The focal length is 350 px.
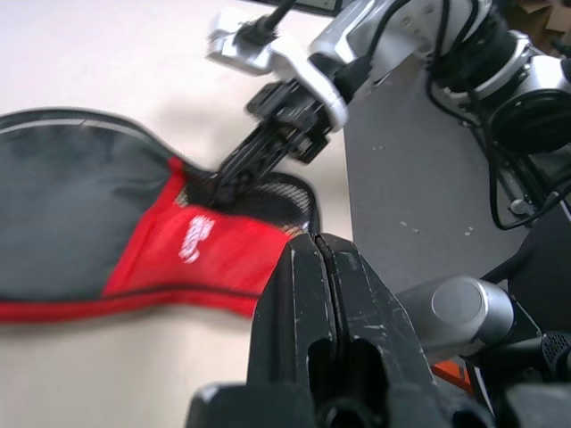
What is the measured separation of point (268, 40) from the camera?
228mm

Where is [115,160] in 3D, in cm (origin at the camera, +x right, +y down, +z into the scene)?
(-13.3, -4.4, 27.4)

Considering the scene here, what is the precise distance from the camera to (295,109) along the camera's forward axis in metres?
0.23

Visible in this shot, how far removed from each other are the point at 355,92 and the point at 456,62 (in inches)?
3.21

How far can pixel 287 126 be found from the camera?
0.772ft

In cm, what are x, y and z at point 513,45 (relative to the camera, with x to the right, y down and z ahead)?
(16.9, -12.8, 25.7)

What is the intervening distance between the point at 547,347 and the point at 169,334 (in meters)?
0.32

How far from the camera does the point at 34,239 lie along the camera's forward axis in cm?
22.4

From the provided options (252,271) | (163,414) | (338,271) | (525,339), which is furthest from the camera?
(525,339)

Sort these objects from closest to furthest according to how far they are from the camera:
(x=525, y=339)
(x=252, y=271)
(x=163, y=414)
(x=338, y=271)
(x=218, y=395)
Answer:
(x=218, y=395) → (x=338, y=271) → (x=163, y=414) → (x=252, y=271) → (x=525, y=339)

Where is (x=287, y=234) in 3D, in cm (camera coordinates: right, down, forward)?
(0.1, 1.3, 25.5)

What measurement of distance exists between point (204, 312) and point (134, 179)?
0.12m

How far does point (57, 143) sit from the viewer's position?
27.1 cm

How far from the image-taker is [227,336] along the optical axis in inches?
8.34

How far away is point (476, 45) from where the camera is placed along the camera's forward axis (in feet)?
0.83

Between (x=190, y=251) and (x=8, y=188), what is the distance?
0.451 feet

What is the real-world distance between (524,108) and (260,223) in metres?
0.22

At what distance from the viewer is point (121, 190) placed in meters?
0.26

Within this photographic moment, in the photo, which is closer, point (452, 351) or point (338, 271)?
point (338, 271)

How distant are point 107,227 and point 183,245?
55 mm

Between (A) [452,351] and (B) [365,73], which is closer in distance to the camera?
(B) [365,73]

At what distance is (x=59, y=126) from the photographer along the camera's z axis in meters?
0.28

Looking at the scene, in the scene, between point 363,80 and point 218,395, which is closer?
point 218,395
